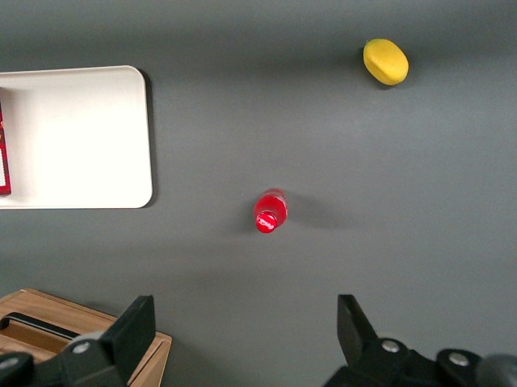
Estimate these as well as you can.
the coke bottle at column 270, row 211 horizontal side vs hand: Right
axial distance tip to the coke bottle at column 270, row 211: 26.4 centimeters
